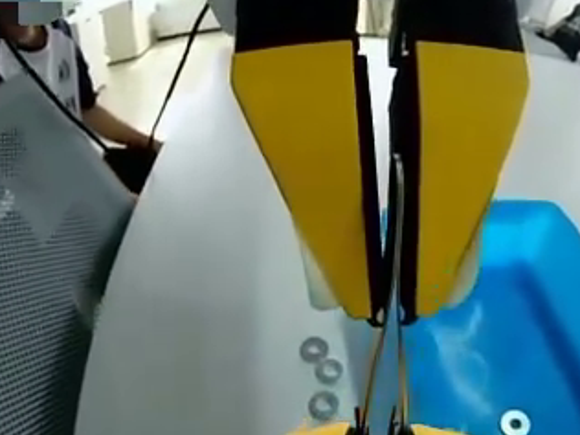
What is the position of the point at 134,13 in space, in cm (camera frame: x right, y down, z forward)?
(-168.1, -203.9, 334.0)

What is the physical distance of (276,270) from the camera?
0.833ft

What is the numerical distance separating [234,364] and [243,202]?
0.146 m

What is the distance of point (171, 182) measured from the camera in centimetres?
35.0

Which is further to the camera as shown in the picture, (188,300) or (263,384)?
(188,300)

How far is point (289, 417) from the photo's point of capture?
17.4cm

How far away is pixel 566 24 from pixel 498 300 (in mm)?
2336

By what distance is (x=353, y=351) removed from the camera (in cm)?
20.1

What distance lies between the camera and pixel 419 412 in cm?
16.4

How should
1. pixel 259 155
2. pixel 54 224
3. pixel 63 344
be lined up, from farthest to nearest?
pixel 259 155 > pixel 54 224 > pixel 63 344

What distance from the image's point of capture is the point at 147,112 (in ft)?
7.762

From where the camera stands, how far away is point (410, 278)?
61 mm

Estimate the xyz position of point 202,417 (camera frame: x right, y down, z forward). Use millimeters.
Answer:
(-50, 99, 178)

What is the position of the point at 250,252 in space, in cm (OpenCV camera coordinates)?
(-2.8, 2.4, 26.9)

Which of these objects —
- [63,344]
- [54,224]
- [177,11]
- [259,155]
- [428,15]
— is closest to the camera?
[428,15]

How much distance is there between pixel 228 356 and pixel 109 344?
82mm

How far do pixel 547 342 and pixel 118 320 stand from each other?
268 mm

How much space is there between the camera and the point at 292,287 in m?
0.242

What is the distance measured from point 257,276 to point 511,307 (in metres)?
0.163

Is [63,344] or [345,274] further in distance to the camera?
[63,344]

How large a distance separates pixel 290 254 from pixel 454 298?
0.206m

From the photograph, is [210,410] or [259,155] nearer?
[210,410]

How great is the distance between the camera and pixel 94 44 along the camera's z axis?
2972 mm
